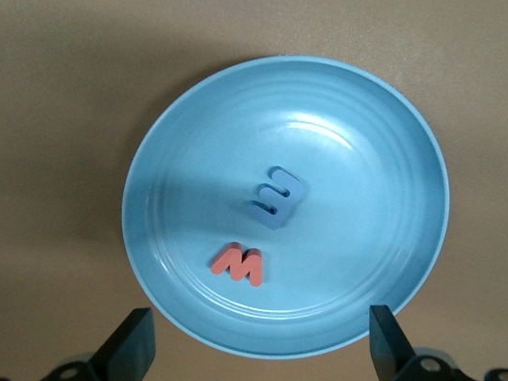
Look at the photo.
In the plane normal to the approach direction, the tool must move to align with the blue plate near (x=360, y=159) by 2.3 inches to the right and 2.5 inches up.
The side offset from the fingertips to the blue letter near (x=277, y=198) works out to 0.2 inches to the right.
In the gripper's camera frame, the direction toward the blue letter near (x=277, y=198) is up.
